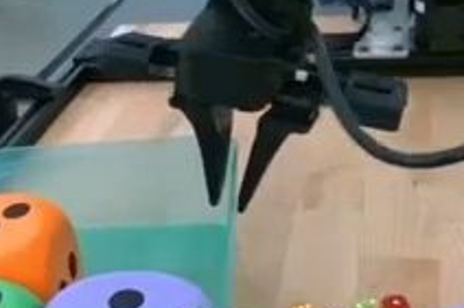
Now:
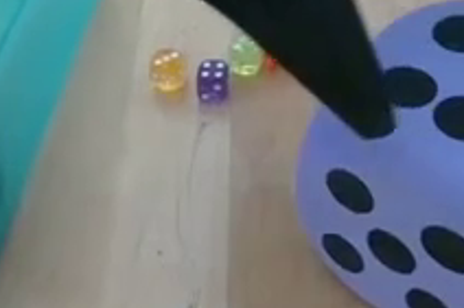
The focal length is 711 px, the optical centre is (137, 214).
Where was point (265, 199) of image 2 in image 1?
out of view
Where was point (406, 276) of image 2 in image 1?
out of view
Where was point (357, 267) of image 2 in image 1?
out of view
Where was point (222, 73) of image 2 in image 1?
out of view
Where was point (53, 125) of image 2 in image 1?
out of view
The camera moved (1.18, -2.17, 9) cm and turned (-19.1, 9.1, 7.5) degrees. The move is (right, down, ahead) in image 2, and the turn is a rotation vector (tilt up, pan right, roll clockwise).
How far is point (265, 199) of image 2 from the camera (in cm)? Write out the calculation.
Match in image 1: out of view, so can't triangulate
Depth by eye ≈ 28.1 cm
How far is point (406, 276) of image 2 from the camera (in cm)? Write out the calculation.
Match in image 1: out of view, so can't triangulate
Depth by eye ≈ 21.4 cm
